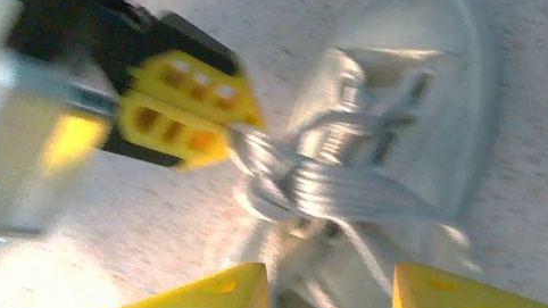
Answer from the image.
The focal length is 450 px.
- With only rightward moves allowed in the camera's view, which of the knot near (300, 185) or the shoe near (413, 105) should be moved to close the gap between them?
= the knot
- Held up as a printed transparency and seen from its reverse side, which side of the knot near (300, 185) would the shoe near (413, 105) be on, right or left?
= left
